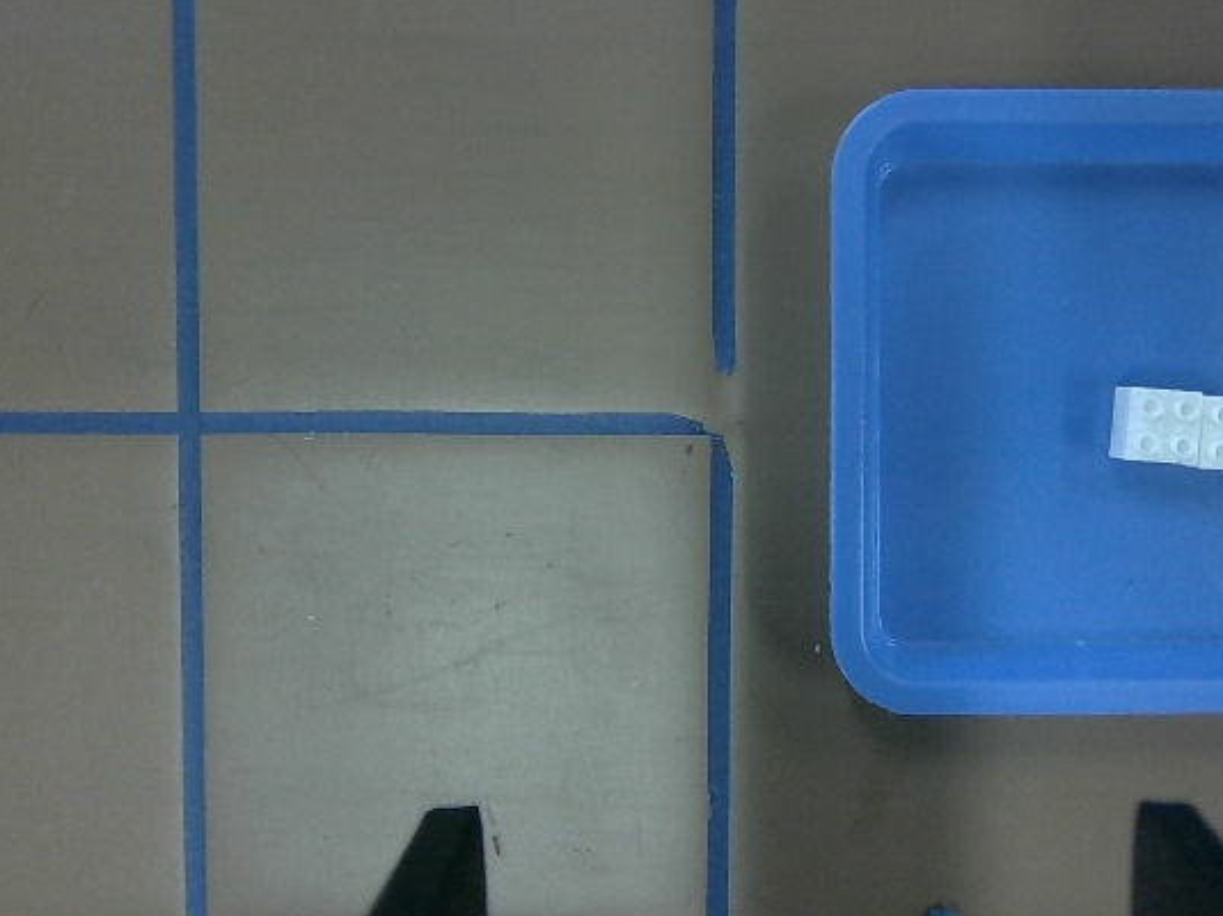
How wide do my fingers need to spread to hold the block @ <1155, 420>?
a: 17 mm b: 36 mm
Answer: b
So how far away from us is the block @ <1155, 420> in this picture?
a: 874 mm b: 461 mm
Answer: b
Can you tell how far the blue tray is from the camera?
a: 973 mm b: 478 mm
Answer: b
